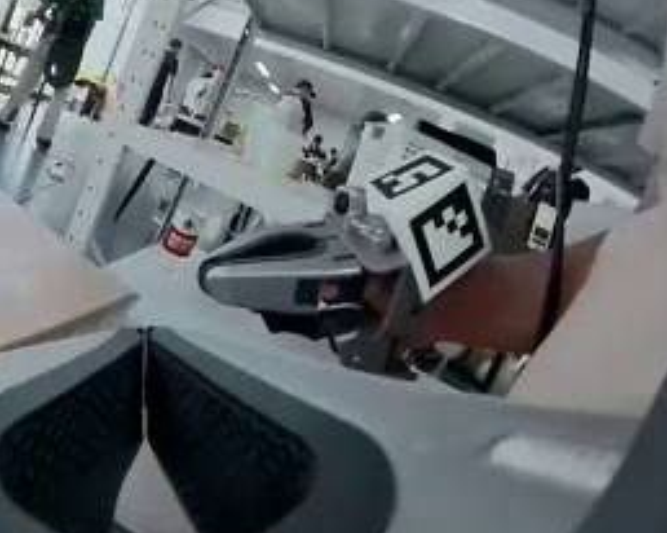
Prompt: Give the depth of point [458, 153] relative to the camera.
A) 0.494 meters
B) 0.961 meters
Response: B

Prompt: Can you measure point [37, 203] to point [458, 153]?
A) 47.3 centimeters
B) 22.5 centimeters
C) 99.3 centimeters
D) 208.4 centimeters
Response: D

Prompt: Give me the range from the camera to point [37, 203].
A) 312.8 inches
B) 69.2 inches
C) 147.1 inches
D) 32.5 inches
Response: B

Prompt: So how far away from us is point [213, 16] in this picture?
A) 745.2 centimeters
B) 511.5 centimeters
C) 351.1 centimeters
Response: B

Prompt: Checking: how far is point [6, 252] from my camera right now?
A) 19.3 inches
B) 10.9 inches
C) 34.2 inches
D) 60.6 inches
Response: A

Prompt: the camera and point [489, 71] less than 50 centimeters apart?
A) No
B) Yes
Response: A

